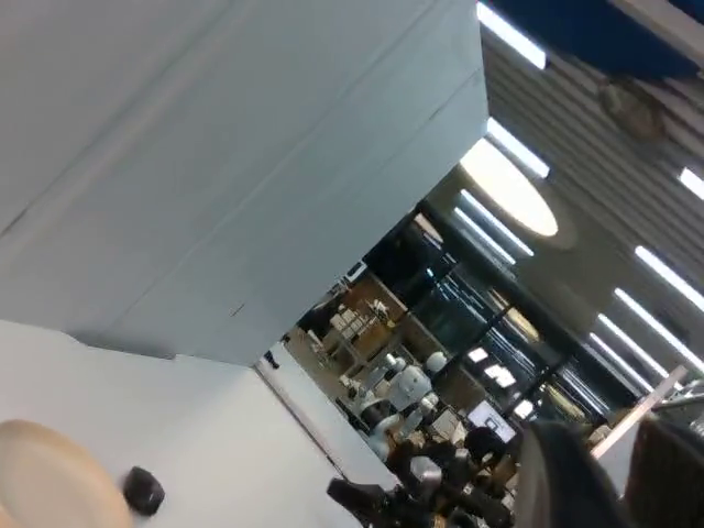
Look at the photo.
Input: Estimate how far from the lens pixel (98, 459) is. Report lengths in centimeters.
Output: 92.0
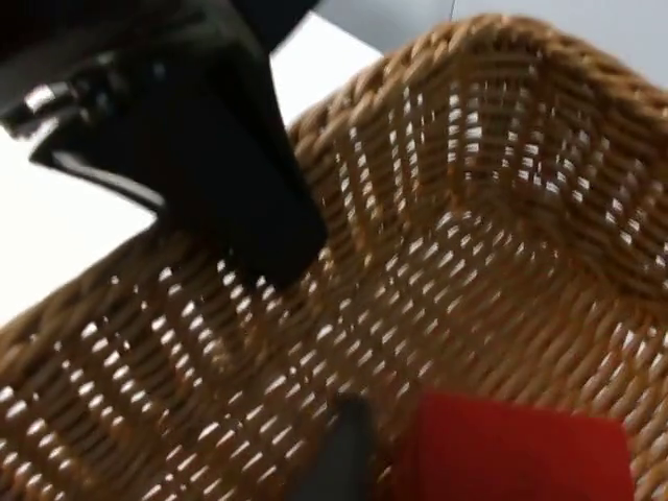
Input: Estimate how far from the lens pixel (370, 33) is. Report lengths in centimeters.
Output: 73.6
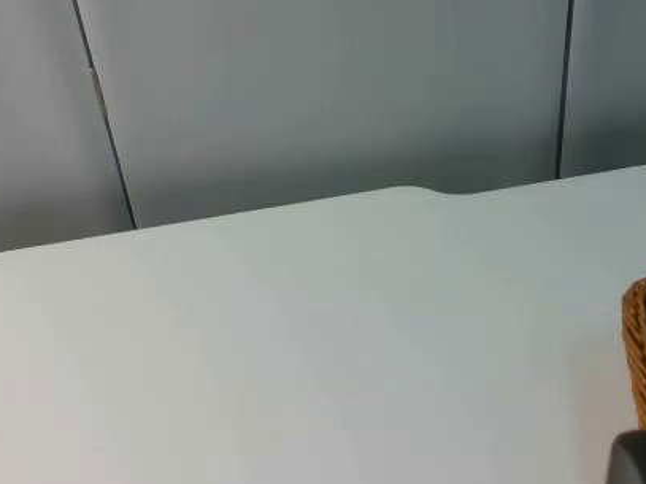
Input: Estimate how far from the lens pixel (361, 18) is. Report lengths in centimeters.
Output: 82.3
